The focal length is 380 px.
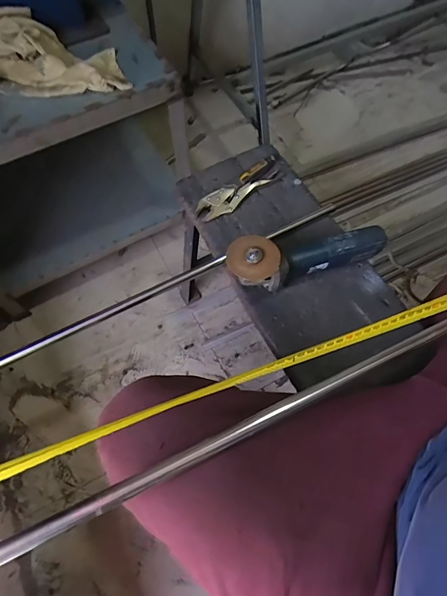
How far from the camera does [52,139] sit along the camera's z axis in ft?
2.380

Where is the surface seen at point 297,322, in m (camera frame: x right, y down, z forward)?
(0.127, 0.042, 0.663)

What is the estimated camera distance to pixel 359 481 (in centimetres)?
38.1

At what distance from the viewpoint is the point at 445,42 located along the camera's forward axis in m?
1.299

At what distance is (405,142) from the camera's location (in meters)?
1.288

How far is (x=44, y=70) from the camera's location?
0.737m

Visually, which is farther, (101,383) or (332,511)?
(101,383)

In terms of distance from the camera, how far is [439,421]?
0.419 metres

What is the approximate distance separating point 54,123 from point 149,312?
56.6 cm

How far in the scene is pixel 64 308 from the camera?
45.42 inches

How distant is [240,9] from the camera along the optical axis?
992 mm

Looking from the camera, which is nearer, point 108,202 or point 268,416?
point 268,416

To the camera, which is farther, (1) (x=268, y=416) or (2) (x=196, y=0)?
(2) (x=196, y=0)

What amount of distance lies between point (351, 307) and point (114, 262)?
78.4 centimetres

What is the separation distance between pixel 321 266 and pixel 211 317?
50.6 cm

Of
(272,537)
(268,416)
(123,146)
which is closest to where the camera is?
(272,537)

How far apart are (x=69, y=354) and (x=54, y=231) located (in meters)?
0.397

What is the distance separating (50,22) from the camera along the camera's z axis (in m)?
0.802

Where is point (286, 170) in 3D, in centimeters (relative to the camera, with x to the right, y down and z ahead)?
(13.5, -27.1, 82.1)

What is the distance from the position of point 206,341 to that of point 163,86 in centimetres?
62.9

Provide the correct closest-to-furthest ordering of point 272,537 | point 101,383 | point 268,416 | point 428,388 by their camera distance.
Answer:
point 272,537
point 268,416
point 428,388
point 101,383

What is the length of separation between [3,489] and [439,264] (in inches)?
51.09

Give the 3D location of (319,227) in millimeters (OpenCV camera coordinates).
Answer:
(186, -136, 741)
